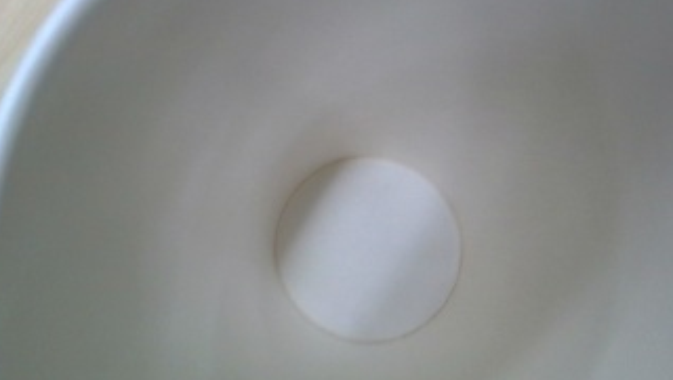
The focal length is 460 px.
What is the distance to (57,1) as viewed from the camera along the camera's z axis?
0.164m

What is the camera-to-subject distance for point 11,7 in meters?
0.164

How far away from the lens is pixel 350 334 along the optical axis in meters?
0.137

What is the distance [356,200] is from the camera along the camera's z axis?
0.461ft

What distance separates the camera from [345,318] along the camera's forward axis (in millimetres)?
137

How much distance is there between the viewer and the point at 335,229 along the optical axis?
0.460ft

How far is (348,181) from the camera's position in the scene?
0.463 feet

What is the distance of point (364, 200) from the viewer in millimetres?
141
